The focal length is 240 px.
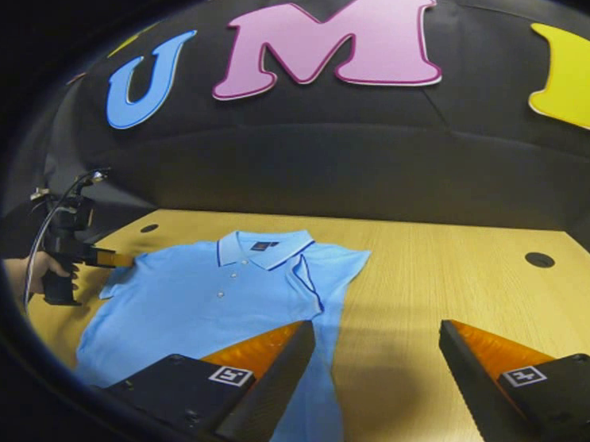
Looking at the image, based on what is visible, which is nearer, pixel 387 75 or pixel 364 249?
pixel 387 75

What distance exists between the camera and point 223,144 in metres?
0.48

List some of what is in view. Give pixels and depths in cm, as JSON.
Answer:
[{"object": "wood-grain tabletop", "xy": [439, 283], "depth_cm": 26.6}]

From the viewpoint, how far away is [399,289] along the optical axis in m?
0.28

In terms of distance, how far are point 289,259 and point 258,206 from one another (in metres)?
0.25

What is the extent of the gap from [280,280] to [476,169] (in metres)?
0.39

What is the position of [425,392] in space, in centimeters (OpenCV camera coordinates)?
(9.4, 16.8, 12.9)

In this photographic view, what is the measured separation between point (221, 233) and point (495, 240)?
576 millimetres

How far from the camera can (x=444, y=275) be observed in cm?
27.9

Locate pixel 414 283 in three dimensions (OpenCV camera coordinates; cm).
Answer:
(15.5, 9.5, 27.9)

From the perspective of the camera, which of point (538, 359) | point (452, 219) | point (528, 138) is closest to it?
point (538, 359)

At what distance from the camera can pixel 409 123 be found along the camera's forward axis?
0.33 m

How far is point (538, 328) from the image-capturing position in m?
0.13

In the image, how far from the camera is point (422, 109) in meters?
0.30

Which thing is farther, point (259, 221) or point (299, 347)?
point (259, 221)

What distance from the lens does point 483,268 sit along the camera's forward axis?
0.27 meters

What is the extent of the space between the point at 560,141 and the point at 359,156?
0.40 metres

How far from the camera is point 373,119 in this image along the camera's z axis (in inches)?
13.68
